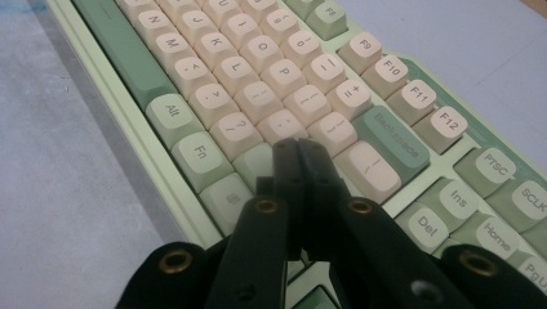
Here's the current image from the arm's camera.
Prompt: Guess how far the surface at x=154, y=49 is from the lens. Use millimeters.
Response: The depth is 137 millimeters.

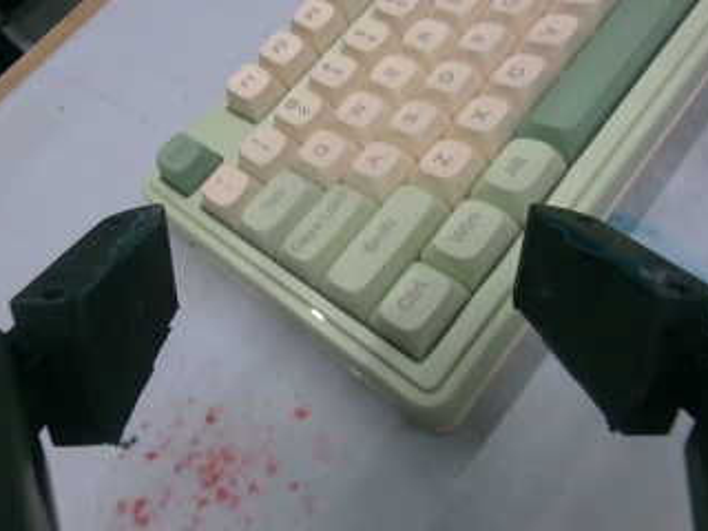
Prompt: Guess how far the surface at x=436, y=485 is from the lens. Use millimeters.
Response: The depth is 128 millimeters.

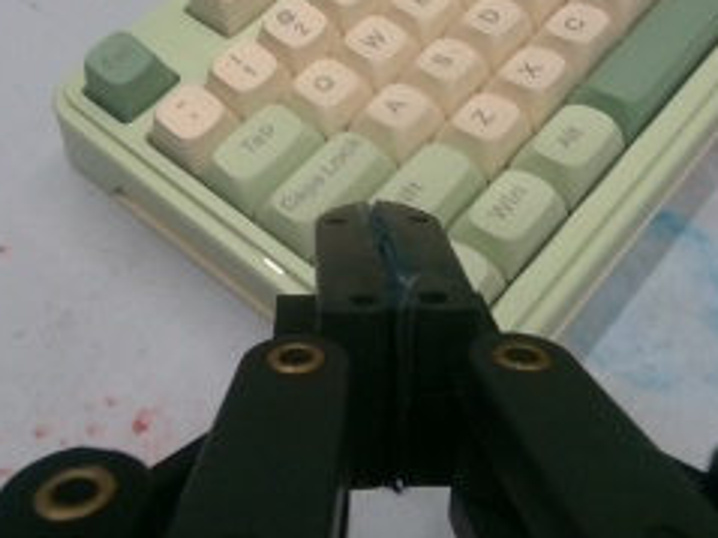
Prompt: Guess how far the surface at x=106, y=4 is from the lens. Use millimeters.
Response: The depth is 243 millimeters.

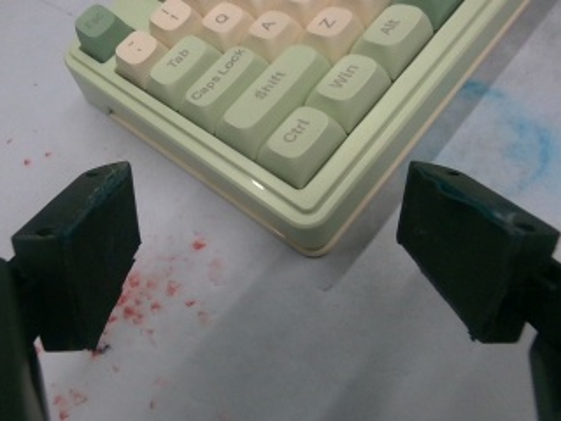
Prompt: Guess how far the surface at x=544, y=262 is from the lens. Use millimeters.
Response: The depth is 75 millimeters.

